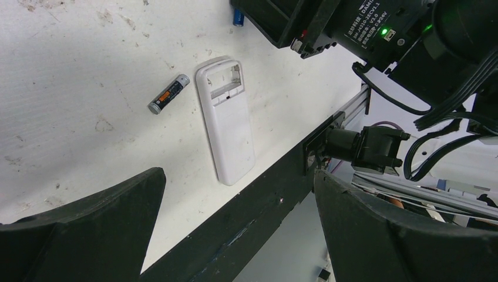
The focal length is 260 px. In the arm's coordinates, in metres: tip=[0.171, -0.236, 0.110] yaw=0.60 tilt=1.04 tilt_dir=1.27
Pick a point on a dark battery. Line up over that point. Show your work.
Dark battery: at (171, 91)
Where the gripper would land: (142, 140)
Error right in the image ≈ 0.026 m
Error up in the image ≈ 0.038 m
Image right, in the arm's axes = (cos(yaw), sin(yaw)) = (cos(0.60), sin(0.60)) = (0.825, 0.565)
Image up, in the arm's axes = (-sin(yaw), cos(yaw)) = (-0.565, 0.825)
Move = error right × image right + error up × image up = 0.026 × (0.825, 0.565) + 0.038 × (-0.565, 0.825) = (0.000, 0.046) m
Goal = tip + move = (0.171, -0.236) + (0.000, 0.046) = (0.171, -0.190) m
Length of the move = √(0.000² + 0.046²) = 0.046 m
Lined up before the move (within 0.02 m)? 0.046 ≥ 0.02, so no
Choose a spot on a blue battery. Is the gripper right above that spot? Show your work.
Blue battery: at (237, 14)
Where the gripper would land: (142, 140)
Error right in the image ≈ 0.112 m
Error up in the image ≈ 0.106 m
Image right, in the arm's axes = (cos(yaw), sin(yaw)) = (cos(0.60), sin(0.60)) = (0.825, 0.565)
Image up, in the arm's axes = (-sin(yaw), cos(yaw)) = (-0.565, 0.825)
Move = error right × image right + error up × image up = 0.112 × (0.825, 0.565) + 0.106 × (-0.565, 0.825) = (0.033, 0.151) m
Goal = tip + move = (0.171, -0.236) + (0.033, 0.151) = (0.204, -0.085) m
Length of the move = √(0.033² + 0.151²) = 0.155 m
Lined up (within 0.02 m)? 0.155 ≥ 0.02, so no
